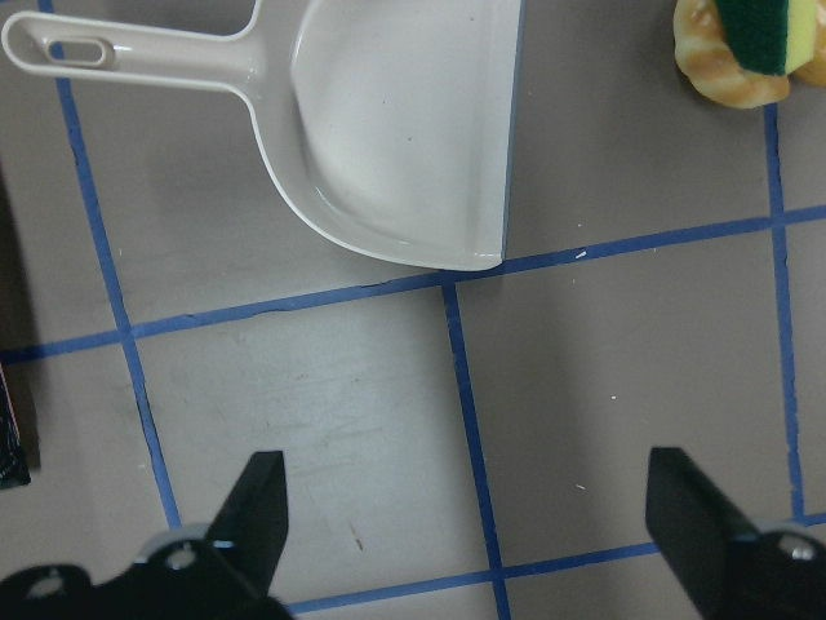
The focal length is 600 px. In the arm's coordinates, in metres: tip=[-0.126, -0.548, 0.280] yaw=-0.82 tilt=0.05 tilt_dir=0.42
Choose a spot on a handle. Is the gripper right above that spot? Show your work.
Handle: at (56, 45)
Going straight down, the gripper lands at: (441, 302)
Gap right in the image ≈ -0.224 m
Gap up in the image ≈ 0.163 m
Image right, in the arm's axes = (cos(yaw), sin(yaw)) = (cos(-0.82), sin(-0.82)) = (0.682, -0.731)
Image up, in the arm's axes = (-sin(yaw), cos(yaw)) = (0.731, 0.682)
Move = gap right · image right + gap up · image up = -0.224 · (0.682, -0.731) + 0.163 · (0.731, 0.682) = (-0.034, 0.275) m
New position = tip + move = (-0.126, -0.548) + (-0.034, 0.275) = (-0.160, -0.273) m
Distance to move = √((-0.034)² + 0.275²) = 0.277 m
Lined up (within 0.02 m)? 0.277 ≥ 0.02, so no
